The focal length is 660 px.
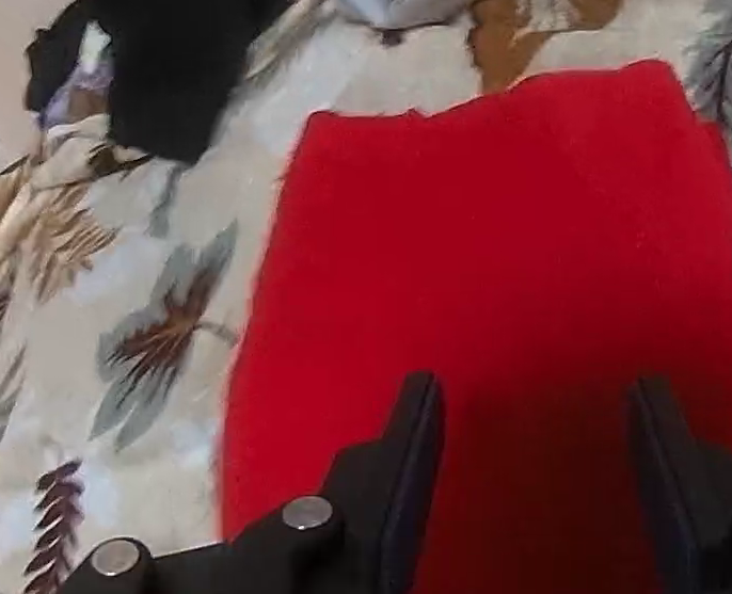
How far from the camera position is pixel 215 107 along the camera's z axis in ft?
1.625

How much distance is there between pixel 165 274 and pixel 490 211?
0.303 m

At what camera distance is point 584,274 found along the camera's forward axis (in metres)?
0.151

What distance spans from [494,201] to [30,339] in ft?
1.592

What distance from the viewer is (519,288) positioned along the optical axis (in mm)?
160

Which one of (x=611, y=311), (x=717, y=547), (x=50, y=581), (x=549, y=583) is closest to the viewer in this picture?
(x=717, y=547)

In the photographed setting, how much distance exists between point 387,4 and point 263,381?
24.6 cm

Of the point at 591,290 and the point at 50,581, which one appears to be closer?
the point at 591,290

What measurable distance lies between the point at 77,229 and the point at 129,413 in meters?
0.255

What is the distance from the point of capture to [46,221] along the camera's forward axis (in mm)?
610

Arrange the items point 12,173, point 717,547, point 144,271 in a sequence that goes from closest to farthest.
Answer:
point 717,547 → point 144,271 → point 12,173

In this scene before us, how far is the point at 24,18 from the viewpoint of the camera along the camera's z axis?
0.958 metres

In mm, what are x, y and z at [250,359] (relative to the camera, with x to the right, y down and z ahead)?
(-40, 22, 224)

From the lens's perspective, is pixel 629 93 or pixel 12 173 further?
pixel 12 173

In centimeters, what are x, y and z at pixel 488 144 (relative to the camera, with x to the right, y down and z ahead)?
(4.0, -5.0, 20.9)

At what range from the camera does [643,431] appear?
9.2 cm

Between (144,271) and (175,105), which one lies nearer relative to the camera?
(144,271)

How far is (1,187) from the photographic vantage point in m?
0.758

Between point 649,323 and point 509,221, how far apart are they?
5.5 centimetres

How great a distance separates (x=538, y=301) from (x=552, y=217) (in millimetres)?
28

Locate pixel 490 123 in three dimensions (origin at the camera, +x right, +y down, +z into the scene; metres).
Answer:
(0.042, -0.060, 0.218)

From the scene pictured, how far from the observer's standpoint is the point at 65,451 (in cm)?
41.3

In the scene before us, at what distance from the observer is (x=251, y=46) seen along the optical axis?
1.639 ft
